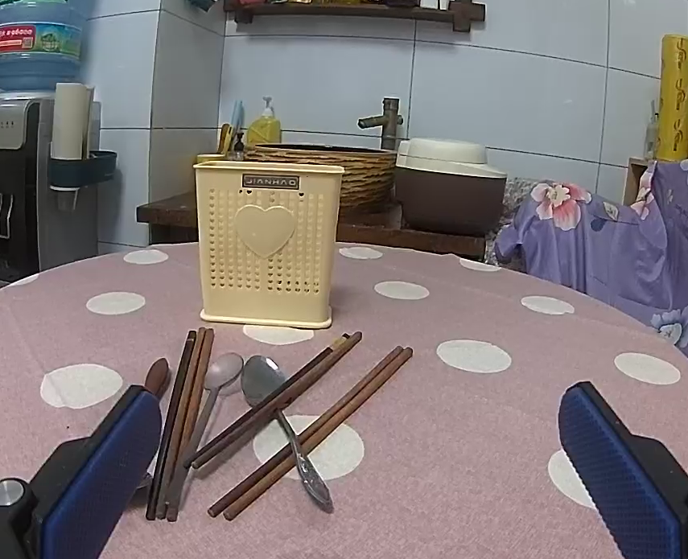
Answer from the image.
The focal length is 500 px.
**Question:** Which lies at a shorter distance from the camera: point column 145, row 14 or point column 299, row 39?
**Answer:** Point column 145, row 14.

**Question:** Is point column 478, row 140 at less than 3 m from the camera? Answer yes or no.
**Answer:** Yes.

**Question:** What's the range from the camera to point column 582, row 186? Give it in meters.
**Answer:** 1.34 m.

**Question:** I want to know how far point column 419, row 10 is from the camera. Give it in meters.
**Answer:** 1.19 m.

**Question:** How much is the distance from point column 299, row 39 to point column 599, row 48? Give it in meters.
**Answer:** 0.90 m.

